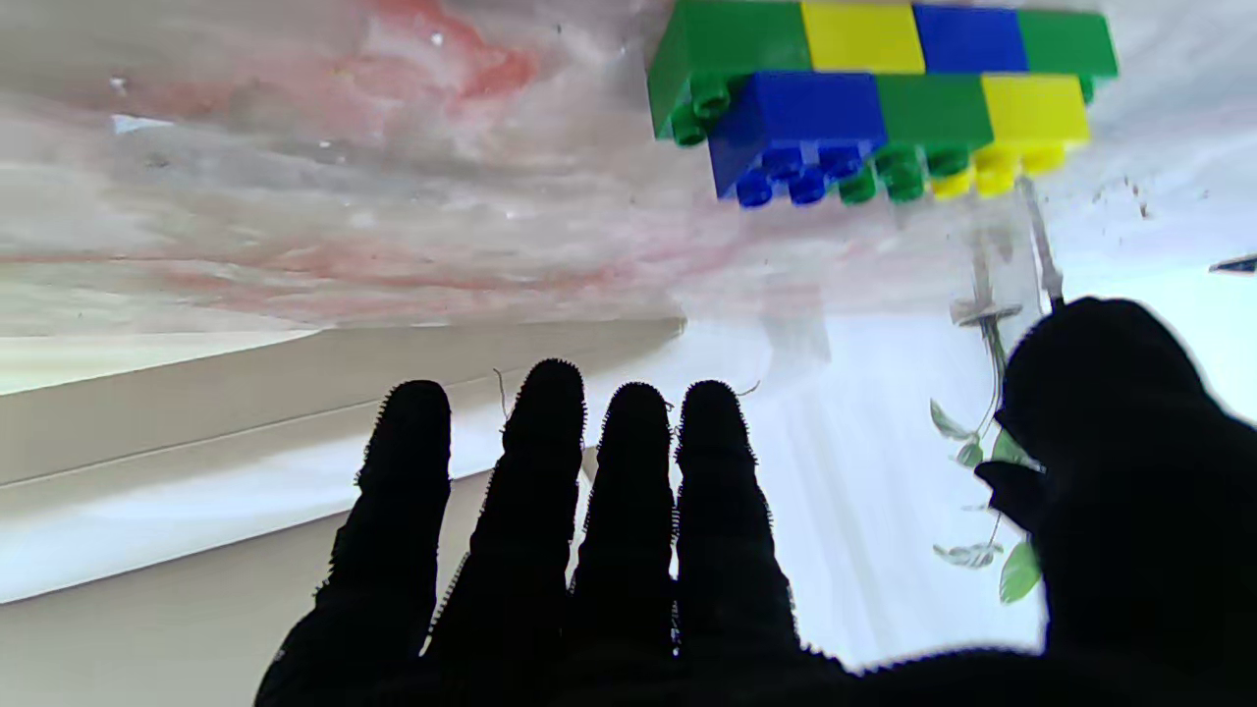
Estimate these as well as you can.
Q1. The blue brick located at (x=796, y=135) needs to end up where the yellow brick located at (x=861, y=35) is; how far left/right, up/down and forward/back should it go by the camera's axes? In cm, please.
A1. right by 1.9cm, up by 2.9cm and forward by 0.9cm

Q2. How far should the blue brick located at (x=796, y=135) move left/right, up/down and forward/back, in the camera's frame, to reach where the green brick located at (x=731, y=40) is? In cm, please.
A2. left by 1.5cm, up by 2.3cm and forward by 0.2cm

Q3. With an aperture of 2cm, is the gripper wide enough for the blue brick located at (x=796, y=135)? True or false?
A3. false

